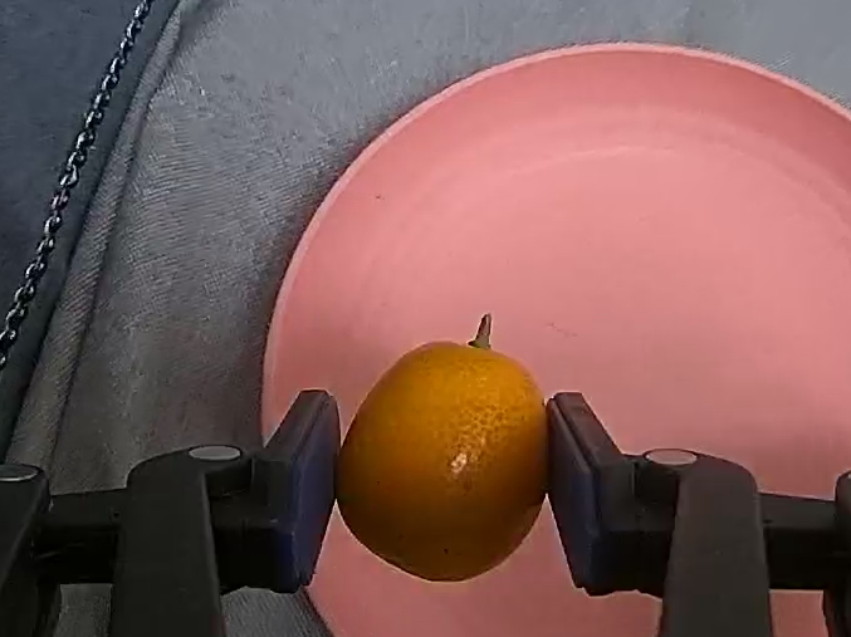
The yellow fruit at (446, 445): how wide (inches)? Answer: 1.4
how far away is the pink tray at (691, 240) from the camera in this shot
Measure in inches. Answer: 9.6
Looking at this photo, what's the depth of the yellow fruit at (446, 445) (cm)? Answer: 13.1
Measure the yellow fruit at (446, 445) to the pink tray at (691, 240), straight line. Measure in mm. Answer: 133
